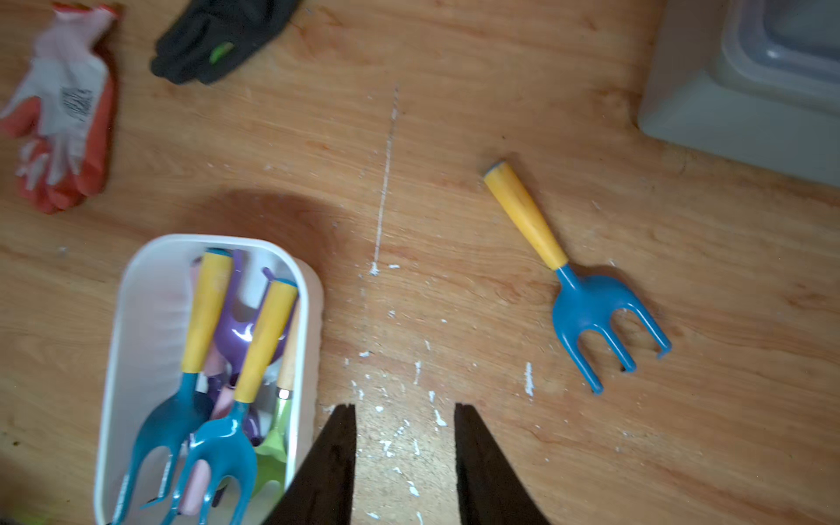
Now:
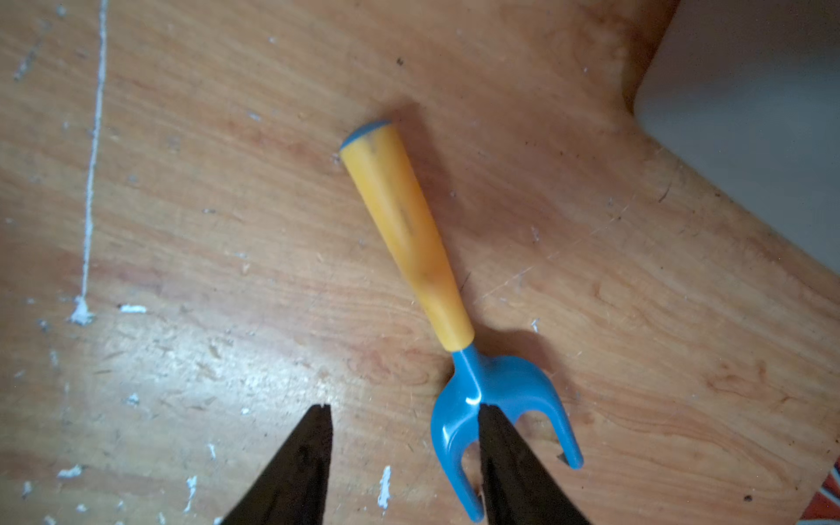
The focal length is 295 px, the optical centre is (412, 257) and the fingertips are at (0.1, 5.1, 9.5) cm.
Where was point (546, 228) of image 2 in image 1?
[603, 201]
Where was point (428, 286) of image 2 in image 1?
[533, 230]
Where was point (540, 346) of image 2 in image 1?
[619, 275]
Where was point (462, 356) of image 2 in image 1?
[561, 272]
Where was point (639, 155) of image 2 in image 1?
[654, 150]
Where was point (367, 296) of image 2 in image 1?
[502, 251]
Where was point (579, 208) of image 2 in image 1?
[622, 186]
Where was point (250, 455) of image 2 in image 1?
[447, 349]
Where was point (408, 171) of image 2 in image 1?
[517, 180]
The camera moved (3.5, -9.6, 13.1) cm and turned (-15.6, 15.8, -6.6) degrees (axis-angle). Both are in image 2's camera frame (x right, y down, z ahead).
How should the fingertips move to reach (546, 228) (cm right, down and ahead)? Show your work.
Match in image 1: (603, 201)
Lens distortion: small
Without the rotation = (603, 201) rotated by (15.6, -15.8, 6.6) degrees = (522, 142)
Shift in y = 142 - 228 = -86 px
Pixels from centre = 142 - 257 = -115 px
Depth = (focal length * move down - pixels from centre * move ahead) / shift = (295 * (-9.6) - (-115) * 13.1) / (-86) = (-2832 - (-1506.5)) / (-86) = -1325.5 / (-86) = 15.4 cm
Right of the camera = (x - centre x) * depth / focal length = (546 - 412) * 15.4 / 295 = 7.0 cm
Down from the camera = (y - centre y) * depth / focal length = (228 - 257) * 15.4 / 295 = -1.5 cm
Offset = (right, down, depth) - fingertips = (7.0, -1.5, 15.4) - (0.1, 5.1, 9.5) = (6.9, -6.6, 5.9) cm
Would closing now pinch that exact spot? no
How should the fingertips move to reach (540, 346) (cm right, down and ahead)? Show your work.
Match in image 1: (619, 275)
Lens distortion: small
Without the rotation = (619, 275) rotated by (15.6, -15.8, 6.6) degrees = (518, 213)
Shift in y = 213 - 346 = -133 px
Pixels from centre = 213 - 257 = -44 px
Depth = (focal length * move down - pixels from centre * move ahead) / shift = (295 * (-9.6) - (-44) * 13.1) / (-133) = (-2832 - (-576.4)) / (-133) = -2255.6 / (-133) = 17.0 cm
Right of the camera: about 7.4 cm
Down from the camera: about 4.8 cm
Offset = (right, down, depth) - fingertips = (7.4, 4.8, 17.0) - (0.1, 5.1, 9.5) = (7.3, -0.3, 7.5) cm
Would closing now pinch that exact spot? no
